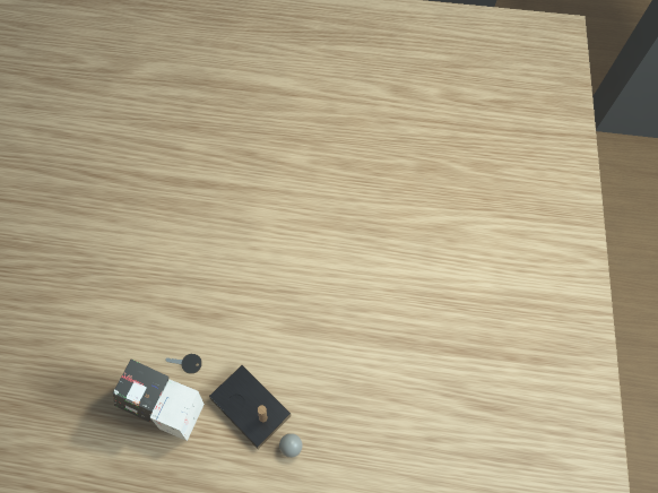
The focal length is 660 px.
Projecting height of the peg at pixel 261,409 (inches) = 1.6
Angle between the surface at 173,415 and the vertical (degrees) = 90
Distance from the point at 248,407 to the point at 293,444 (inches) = 2.9
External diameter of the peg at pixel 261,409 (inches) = 0.4
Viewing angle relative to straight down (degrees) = 28
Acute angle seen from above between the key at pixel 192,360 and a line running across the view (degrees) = 13
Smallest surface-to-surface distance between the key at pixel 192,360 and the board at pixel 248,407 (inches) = 1.5
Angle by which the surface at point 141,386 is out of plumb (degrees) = 76
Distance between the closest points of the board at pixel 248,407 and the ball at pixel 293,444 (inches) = 0.5
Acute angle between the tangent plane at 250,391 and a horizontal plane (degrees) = 0
